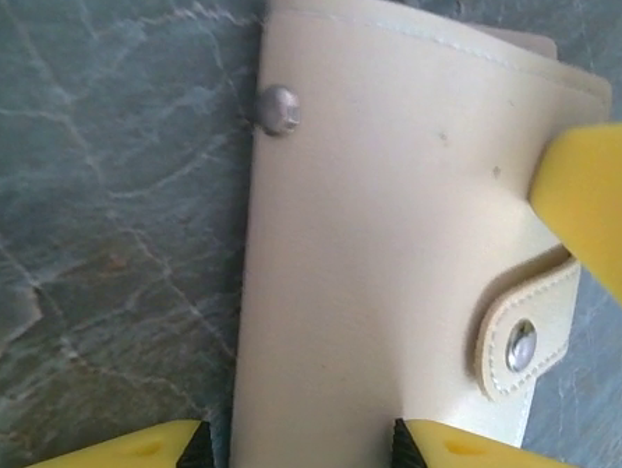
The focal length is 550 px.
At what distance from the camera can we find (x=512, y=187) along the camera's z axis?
0.096 m

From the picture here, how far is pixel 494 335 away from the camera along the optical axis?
0.326ft

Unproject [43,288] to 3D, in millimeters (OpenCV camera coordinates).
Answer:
(-35, 7, 70)

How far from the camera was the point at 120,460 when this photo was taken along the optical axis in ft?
0.239

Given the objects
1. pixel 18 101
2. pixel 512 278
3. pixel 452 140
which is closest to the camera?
pixel 18 101

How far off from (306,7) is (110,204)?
1.43 inches

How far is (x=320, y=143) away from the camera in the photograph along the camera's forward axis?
7.4cm

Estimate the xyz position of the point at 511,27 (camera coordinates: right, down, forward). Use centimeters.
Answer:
(4.0, -4.2, 11.2)

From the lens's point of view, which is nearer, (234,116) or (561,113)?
(234,116)

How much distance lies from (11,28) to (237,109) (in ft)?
0.100

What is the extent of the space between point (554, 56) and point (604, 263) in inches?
2.17

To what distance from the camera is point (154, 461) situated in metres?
0.072

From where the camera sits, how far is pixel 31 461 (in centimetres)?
7.5

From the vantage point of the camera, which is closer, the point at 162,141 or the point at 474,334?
the point at 162,141

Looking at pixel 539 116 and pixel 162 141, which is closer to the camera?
pixel 162 141

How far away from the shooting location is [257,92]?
78mm

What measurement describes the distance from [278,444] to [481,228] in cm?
4.8

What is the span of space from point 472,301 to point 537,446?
0.356 ft

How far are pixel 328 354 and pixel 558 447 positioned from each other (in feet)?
0.476

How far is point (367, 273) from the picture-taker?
0.081 meters

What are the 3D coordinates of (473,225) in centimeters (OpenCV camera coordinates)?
(2.7, -0.1, 9.1)

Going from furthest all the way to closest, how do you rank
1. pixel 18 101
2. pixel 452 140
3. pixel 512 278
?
pixel 512 278, pixel 452 140, pixel 18 101

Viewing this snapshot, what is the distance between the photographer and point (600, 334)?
0.183 meters
